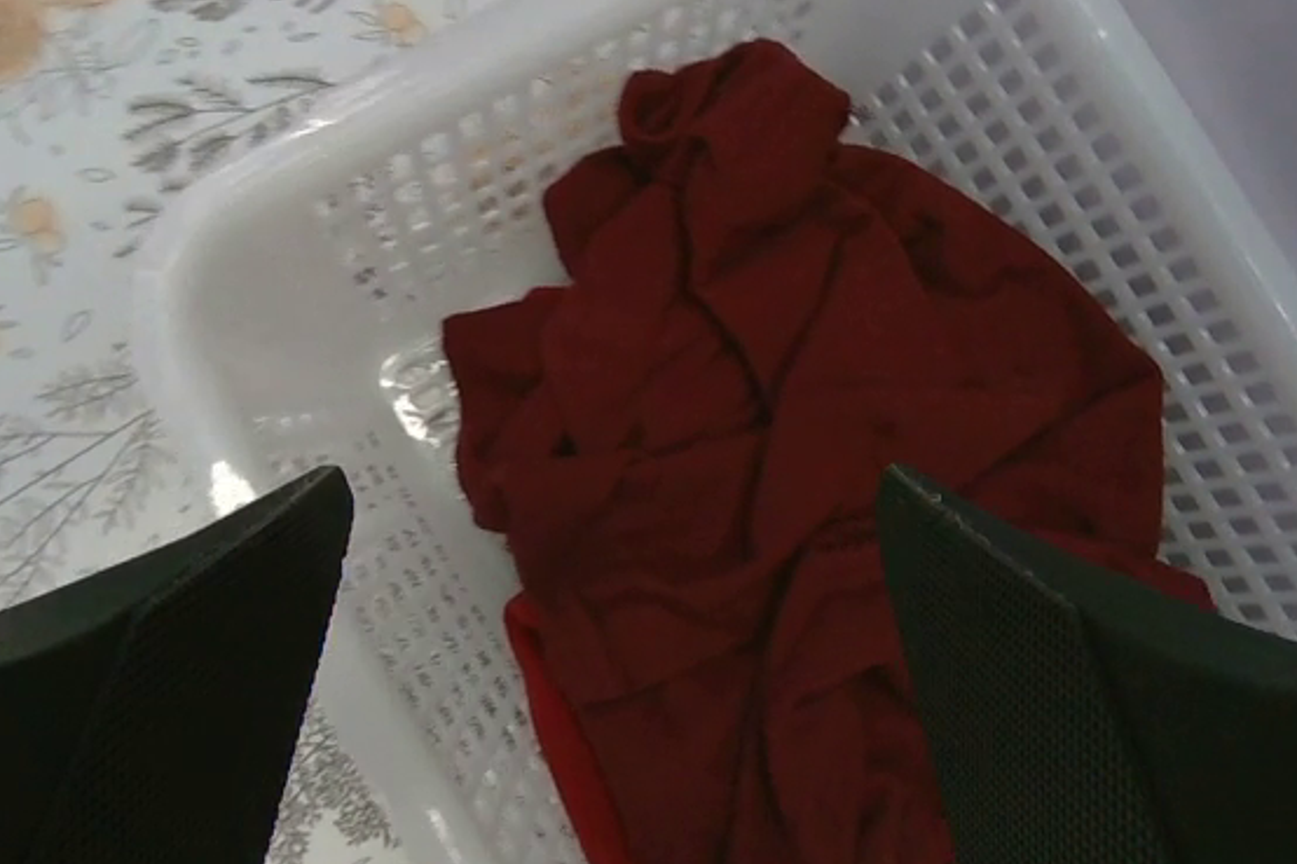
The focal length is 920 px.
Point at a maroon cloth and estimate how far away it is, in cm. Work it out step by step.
Pixel: (792, 314)
Opposite edges: (594, 759), (1006, 225)
Span in the image = sqrt((1006 - 594)**2 + (759 - 225)**2) = 674 px
Real span ~ 19.7 cm
Depth = focal length * real span / span in the image = 920 * 19.7 / 674 = 26.9 cm
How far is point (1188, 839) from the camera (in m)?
0.07
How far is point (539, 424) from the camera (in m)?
0.26
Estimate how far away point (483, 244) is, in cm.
28.6
